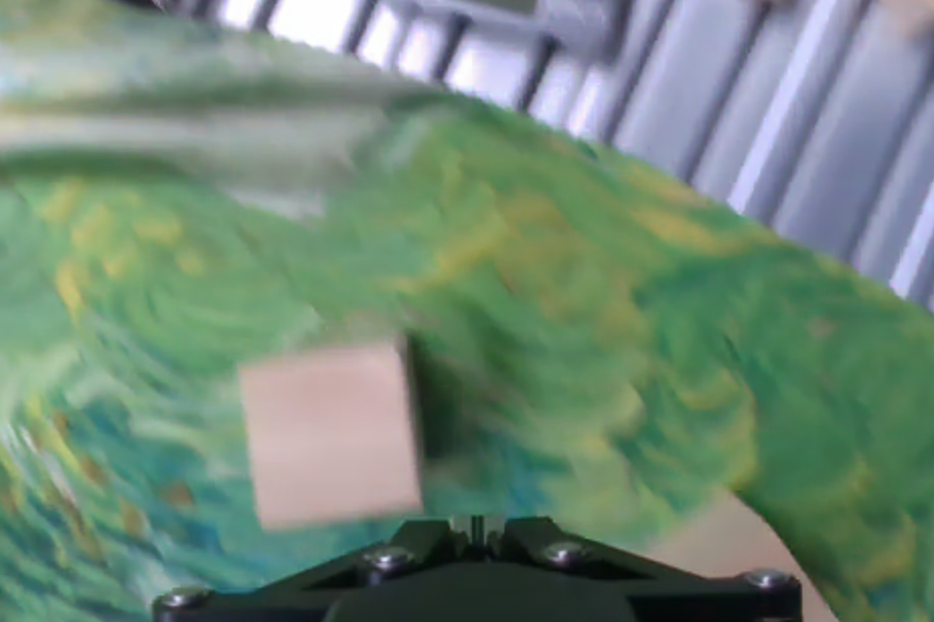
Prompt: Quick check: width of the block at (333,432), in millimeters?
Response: around 62 mm

